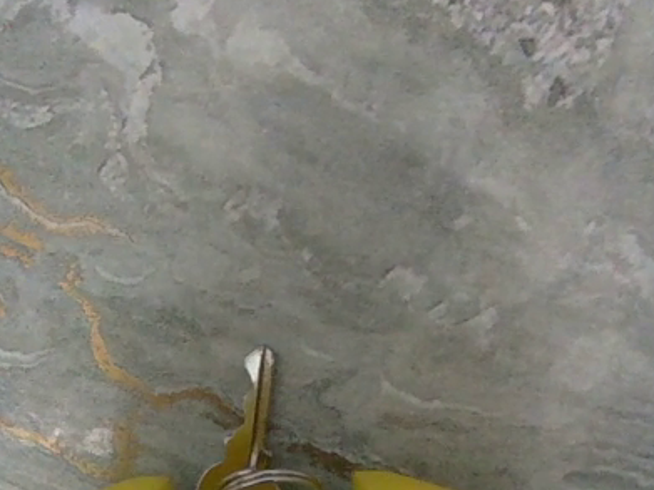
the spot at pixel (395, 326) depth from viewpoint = 9.0 centimetres
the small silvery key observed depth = 9.2 centimetres
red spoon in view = false
